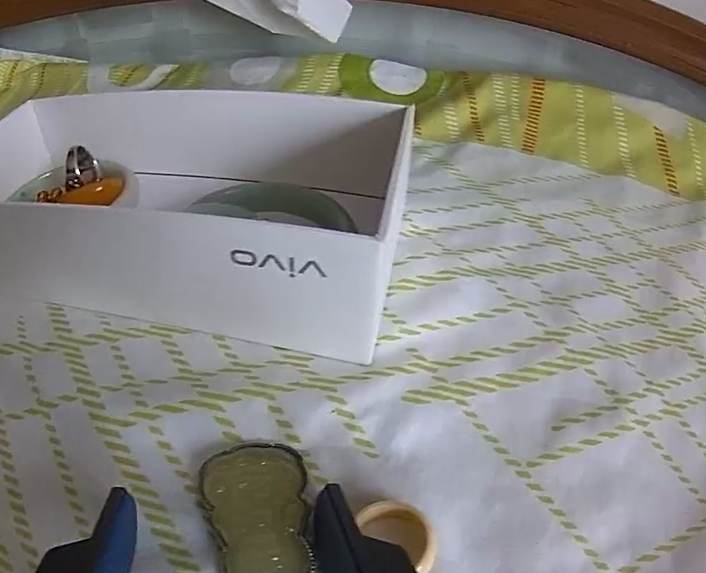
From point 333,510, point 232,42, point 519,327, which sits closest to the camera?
point 333,510

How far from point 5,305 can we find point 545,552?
0.650 ft

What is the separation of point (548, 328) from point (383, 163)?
0.300ft

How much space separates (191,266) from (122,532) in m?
0.077

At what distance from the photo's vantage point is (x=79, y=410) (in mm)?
134

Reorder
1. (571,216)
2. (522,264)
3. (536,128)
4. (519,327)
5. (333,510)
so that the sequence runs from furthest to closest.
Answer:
(536,128) → (571,216) → (522,264) → (519,327) → (333,510)

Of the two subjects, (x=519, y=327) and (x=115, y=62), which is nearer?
(x=519, y=327)

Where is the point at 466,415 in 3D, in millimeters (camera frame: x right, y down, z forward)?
(34, 36, 146)

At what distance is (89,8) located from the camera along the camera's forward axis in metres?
0.315

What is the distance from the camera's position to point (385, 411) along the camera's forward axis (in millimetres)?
144

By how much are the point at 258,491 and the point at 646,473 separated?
0.114 meters

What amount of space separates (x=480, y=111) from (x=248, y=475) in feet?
0.803

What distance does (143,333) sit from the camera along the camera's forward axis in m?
0.159

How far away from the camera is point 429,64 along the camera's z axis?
1.070ft

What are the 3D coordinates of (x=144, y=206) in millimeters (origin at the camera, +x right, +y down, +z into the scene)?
(-90, -38, 217)

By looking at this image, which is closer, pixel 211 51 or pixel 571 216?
pixel 571 216

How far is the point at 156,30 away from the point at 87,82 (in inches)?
2.55

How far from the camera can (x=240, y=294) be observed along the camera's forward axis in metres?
0.149

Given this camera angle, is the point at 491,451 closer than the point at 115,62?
Yes

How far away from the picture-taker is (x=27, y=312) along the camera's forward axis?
0.164 meters

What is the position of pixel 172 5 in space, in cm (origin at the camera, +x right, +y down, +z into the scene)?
(-11.5, -20.9, 32.5)

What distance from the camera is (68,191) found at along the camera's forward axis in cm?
19.9

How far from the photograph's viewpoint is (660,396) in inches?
6.10
